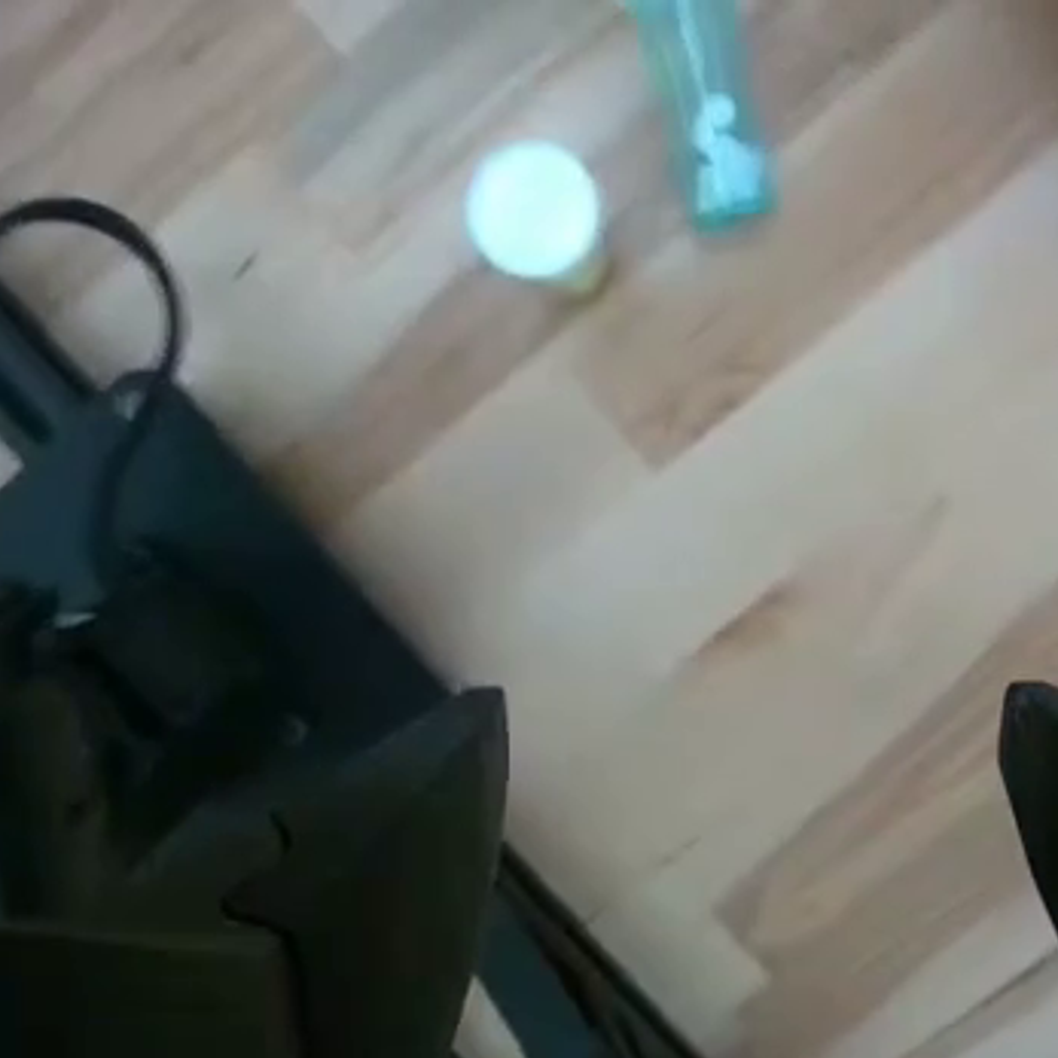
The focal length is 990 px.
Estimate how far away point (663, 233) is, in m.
0.25
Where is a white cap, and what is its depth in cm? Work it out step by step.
Position in the image: (538, 196)
Edges: (467, 203), (603, 219)
Size in the image = sqrt((603 - 467)**2 + (219 - 203)**2) = 137 px
True size ~ 2.7 cm
Depth = focal length * true size / size in the image = 990 * 2.7 / 137 = 19.5 cm
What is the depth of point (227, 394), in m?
0.26
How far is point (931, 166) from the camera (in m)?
0.25
